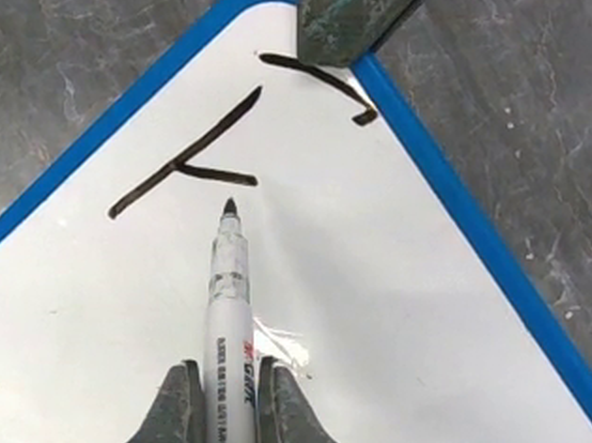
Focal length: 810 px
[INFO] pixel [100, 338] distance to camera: 0.23 meters
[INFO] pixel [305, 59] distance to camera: 0.19 meters
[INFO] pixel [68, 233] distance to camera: 0.23 meters
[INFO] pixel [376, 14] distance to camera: 0.18 meters
